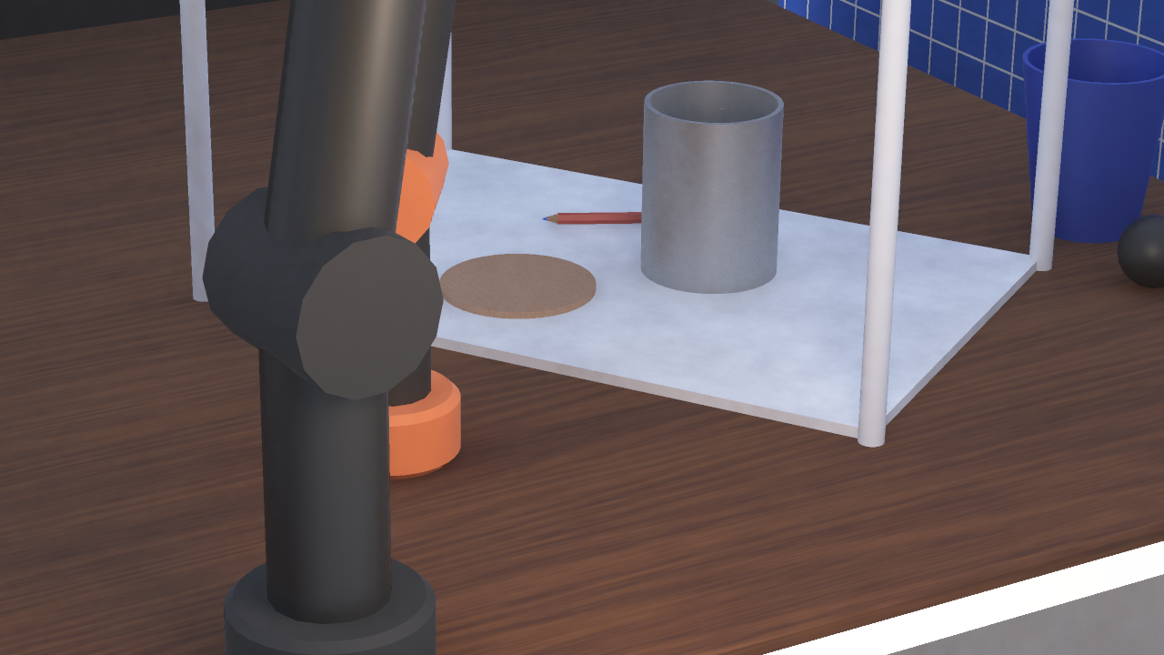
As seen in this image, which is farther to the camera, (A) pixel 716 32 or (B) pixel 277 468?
(A) pixel 716 32

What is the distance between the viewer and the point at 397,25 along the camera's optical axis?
3.596 feet

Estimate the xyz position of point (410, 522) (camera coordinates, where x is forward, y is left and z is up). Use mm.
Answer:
(1344, 83, -94)

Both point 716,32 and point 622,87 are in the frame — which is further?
point 716,32

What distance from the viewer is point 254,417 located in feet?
4.768

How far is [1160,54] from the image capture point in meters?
1.703

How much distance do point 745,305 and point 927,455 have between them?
7.88 inches

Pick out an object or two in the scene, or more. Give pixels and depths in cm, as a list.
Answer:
- coaster [517,286]: 159.7 cm

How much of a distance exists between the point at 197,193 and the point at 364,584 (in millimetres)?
450

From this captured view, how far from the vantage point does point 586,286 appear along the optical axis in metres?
1.599

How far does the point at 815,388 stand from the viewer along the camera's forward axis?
1.480m

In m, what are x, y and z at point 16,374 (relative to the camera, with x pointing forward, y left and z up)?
(1.500, 0.304, -0.025)

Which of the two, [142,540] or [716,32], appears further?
[716,32]

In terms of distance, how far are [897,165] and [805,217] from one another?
34.6cm

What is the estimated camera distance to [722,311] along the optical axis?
157.7 centimetres

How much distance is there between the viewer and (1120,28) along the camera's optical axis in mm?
2033

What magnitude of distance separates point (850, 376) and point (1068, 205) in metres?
0.267

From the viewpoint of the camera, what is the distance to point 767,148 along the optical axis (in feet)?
5.186
